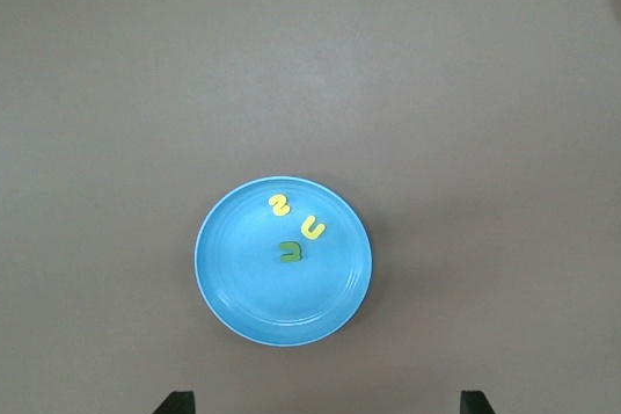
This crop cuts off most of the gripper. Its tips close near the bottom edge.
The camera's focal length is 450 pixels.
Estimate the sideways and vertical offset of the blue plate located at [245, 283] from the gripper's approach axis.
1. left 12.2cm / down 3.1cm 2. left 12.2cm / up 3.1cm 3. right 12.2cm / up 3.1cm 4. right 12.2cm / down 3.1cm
1

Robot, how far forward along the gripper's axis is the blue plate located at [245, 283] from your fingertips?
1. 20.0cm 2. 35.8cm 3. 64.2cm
2

